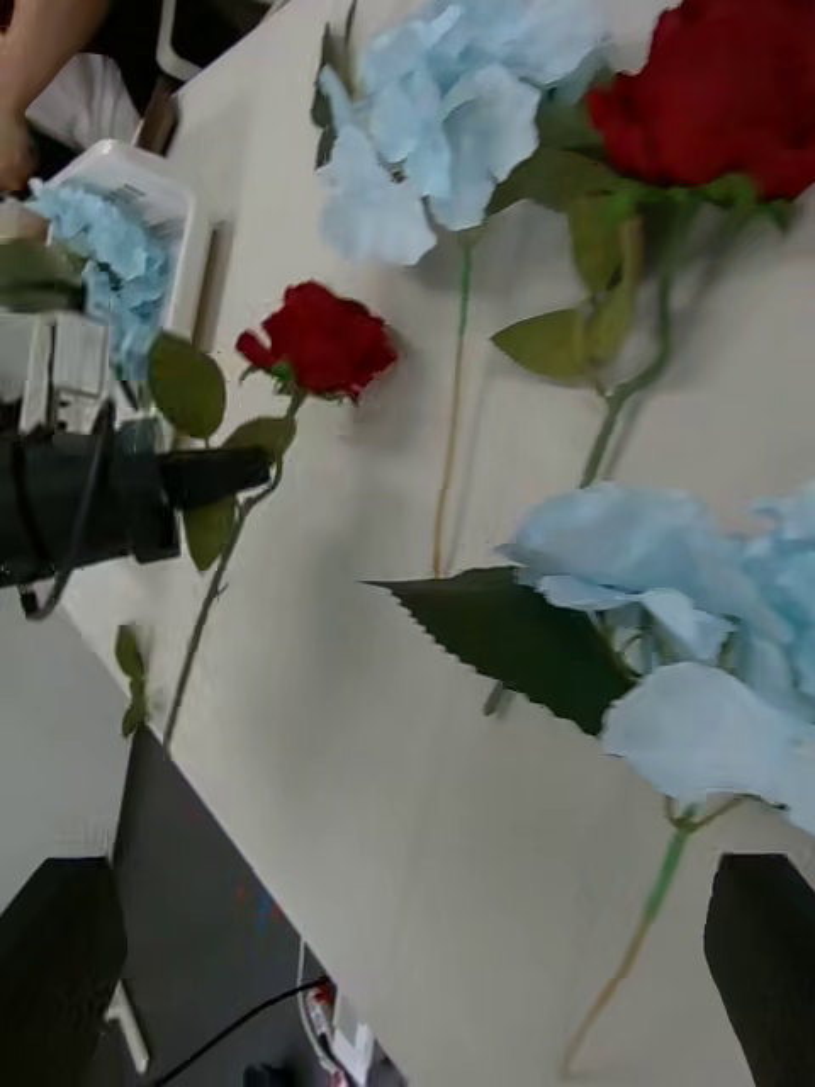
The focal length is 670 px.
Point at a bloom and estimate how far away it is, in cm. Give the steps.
Position in the image: (323, 342)
Edges: (271, 316), (381, 373)
Apparent size = √((381 - 271)² + (373 - 316)²) = 124 px
Physical size ≈ 7.7 cm
Distance = focal length × physical size / apparent size = 670 × 7.7 / 124 = 41.6 cm
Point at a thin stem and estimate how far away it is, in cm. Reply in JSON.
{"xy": [467, 247], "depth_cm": 36.9}
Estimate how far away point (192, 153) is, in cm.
76.2
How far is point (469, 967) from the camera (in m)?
0.344
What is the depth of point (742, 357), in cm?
26.3
